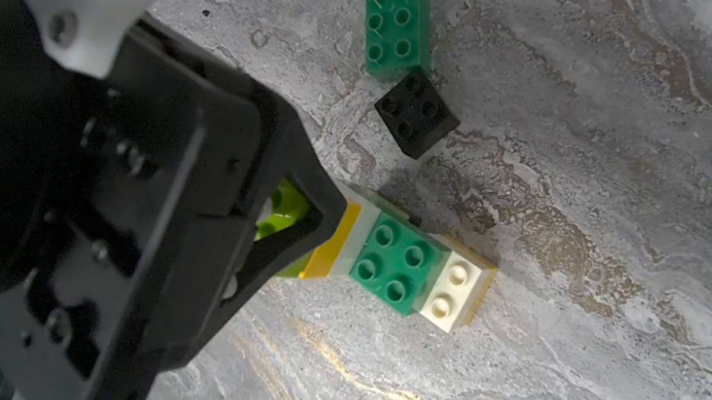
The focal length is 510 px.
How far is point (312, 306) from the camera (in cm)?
29.9
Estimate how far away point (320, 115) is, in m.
0.312
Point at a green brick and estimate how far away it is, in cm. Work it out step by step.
Location: (399, 19)
Edges: (366, 13), (429, 12)
Apparent span = sqrt((429 - 366)**2 + (13 - 12)**2) = 63 px
Real span ~ 3.5 cm
Distance from the camera = focal length * real span / apparent span = 510 * 3.5 / 63 = 28.3 cm
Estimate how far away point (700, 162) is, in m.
0.238
